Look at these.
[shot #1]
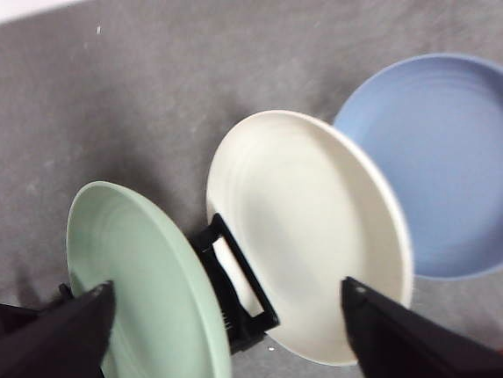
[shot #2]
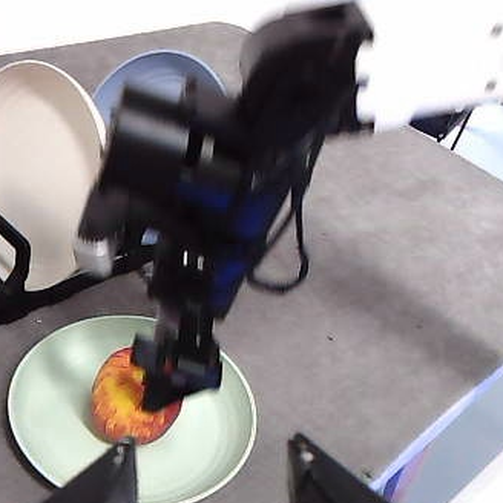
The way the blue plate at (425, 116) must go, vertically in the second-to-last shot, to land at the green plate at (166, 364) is down.
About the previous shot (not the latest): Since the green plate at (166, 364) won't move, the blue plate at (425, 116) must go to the left in the image to meet it.
